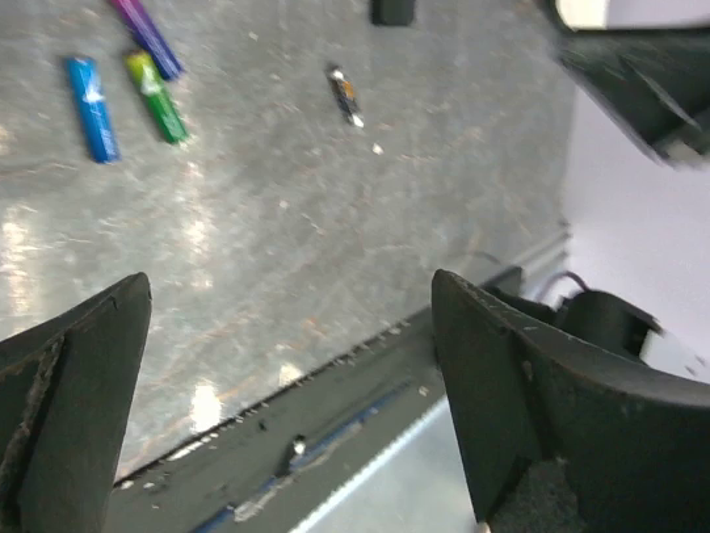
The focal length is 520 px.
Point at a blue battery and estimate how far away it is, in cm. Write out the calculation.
Pixel: (84, 76)
Opposite edges: (79, 57), (106, 162)
Span in the image = sqrt((106 - 79)**2 + (162 - 57)**2) = 108 px
Physical span ~ 4.2 cm
Distance from the camera = focal length * physical span / span in the image = 520 * 4.2 / 108 = 20.2 cm
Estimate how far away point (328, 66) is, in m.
0.316
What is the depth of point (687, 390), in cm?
6.2
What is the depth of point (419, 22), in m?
0.380
